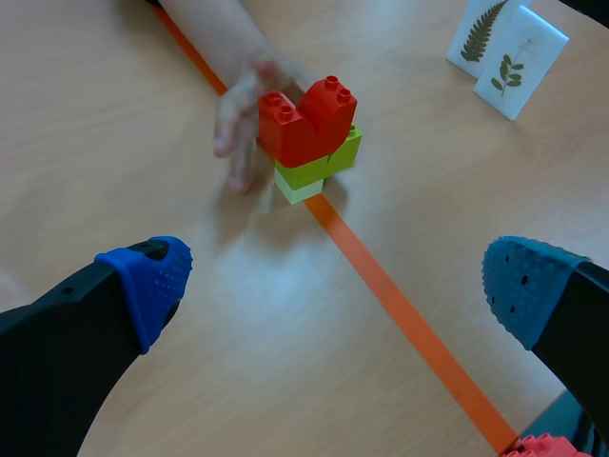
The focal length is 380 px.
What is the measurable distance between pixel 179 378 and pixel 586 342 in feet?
0.738

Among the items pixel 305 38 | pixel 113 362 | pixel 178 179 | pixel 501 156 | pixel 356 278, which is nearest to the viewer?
pixel 113 362

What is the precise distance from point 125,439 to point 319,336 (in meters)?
0.133

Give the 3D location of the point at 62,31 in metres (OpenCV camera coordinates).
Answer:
(-0.261, -0.217, 0.394)

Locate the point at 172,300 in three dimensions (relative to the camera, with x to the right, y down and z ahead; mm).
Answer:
(-37, 18, 101)

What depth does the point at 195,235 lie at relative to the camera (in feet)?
0.953

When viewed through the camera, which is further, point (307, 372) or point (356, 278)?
point (356, 278)

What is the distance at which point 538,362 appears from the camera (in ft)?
0.881

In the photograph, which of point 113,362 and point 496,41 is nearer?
point 113,362

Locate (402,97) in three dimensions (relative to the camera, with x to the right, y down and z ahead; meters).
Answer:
(0.102, -0.148, 0.399)

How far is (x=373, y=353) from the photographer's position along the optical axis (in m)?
0.260

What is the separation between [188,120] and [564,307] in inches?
13.40

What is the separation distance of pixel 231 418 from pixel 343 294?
0.112m

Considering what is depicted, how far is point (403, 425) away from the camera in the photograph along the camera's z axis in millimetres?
239

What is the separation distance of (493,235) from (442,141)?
4.35 inches

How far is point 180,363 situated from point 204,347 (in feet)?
0.057

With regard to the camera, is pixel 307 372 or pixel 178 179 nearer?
pixel 307 372

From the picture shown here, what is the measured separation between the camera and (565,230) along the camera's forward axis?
0.333 meters

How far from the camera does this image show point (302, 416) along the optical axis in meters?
0.236

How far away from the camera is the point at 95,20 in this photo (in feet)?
1.345

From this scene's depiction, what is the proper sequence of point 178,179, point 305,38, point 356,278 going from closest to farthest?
point 356,278
point 178,179
point 305,38

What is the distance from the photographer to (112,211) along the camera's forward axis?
0.962 ft

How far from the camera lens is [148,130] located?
1.110 ft
